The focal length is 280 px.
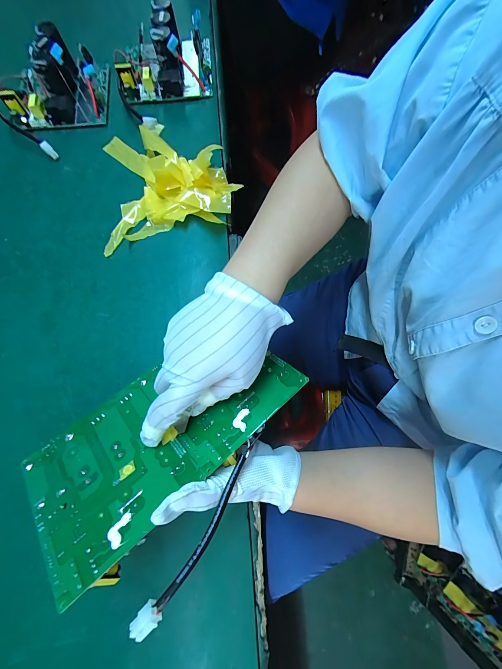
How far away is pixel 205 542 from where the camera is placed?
0.189m

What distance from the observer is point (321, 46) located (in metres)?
0.748

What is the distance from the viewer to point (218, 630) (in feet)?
0.817

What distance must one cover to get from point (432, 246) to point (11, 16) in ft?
3.254

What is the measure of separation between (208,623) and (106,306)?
377 millimetres

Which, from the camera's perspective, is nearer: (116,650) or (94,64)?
(116,650)

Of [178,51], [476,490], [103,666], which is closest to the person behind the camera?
[476,490]

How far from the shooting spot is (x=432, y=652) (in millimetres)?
788

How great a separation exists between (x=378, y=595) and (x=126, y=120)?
4.587ft

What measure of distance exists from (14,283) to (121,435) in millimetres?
284

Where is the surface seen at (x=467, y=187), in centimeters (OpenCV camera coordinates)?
(15.7, -10.2, 20.6)

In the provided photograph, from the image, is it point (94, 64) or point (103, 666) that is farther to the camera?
point (94, 64)

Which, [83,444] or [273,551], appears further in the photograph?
[273,551]

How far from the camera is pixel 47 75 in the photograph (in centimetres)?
43.6

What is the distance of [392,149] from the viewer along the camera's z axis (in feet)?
0.778

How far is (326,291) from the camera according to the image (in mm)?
530

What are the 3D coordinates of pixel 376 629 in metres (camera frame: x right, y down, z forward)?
(0.419, 0.991, 0.803)

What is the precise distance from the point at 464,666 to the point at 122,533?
1.367 metres

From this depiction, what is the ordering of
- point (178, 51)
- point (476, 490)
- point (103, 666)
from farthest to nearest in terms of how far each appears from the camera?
point (178, 51) > point (103, 666) > point (476, 490)

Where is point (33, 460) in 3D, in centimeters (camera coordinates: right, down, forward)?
(-20.2, 12.1, 25.3)

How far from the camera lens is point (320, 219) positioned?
0.273 metres

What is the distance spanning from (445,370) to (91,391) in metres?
0.371

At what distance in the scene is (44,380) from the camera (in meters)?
0.343
